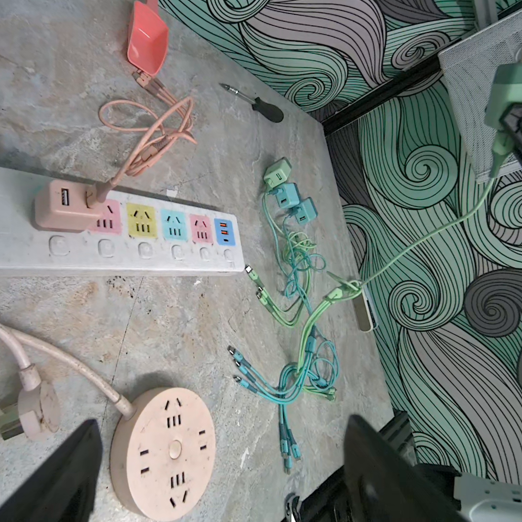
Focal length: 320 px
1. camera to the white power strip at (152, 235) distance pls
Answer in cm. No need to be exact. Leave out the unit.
34
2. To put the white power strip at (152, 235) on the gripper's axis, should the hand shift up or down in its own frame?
down
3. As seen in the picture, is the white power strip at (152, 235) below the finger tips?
no
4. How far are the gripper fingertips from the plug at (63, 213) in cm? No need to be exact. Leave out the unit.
20
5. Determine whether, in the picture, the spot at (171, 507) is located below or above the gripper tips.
below
